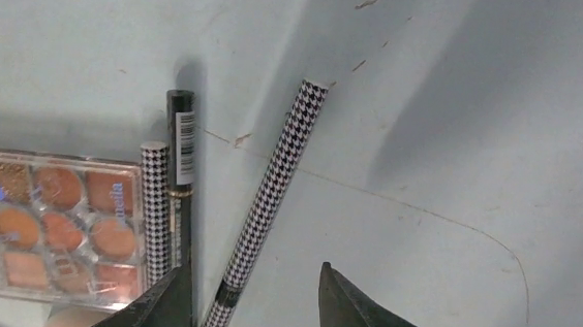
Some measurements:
1. Swinging the camera to the right, is the eyeshadow palette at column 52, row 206 lost from view later or earlier than the middle of the current shot?
(A) earlier
(B) later
A
2. To get rid of the eyeshadow palette with a single half-width crop, which side should I cut away, left or right?
(A) left
(B) right
A
